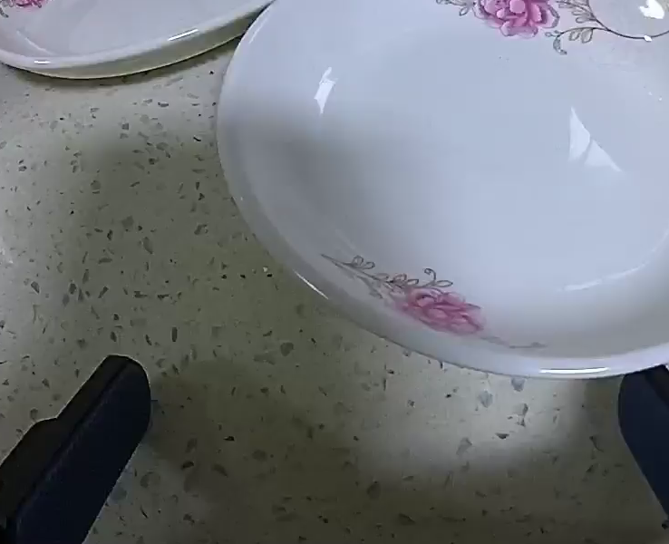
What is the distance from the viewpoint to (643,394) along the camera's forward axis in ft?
0.311

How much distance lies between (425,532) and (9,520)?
78mm

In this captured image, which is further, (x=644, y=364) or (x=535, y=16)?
(x=535, y=16)

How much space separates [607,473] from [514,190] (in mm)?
76

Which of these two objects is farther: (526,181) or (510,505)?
(526,181)

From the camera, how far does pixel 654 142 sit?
0.142 m

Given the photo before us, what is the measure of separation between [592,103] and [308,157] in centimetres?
8.8

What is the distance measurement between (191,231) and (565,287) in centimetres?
9.6

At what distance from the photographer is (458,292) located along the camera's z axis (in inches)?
4.97

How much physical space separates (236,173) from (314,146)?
0.038 meters

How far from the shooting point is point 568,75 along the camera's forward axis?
157 millimetres

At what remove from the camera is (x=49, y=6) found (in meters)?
0.200

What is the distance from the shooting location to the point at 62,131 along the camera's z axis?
0.169 metres

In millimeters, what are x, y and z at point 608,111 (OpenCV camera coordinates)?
(83, -47, 149)

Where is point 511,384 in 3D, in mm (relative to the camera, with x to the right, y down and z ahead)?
(39, 26, 120)

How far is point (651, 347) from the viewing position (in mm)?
90

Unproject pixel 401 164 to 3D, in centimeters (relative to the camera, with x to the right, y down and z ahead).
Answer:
(1.8, -2.9, 14.7)

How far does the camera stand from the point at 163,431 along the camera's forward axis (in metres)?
0.119

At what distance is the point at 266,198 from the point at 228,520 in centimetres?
7.0

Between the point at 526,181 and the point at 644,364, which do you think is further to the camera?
the point at 526,181

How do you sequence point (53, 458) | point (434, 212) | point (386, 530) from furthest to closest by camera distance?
point (434, 212)
point (386, 530)
point (53, 458)

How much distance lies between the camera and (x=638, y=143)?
0.468 ft

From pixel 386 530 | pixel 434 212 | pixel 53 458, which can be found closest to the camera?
pixel 53 458
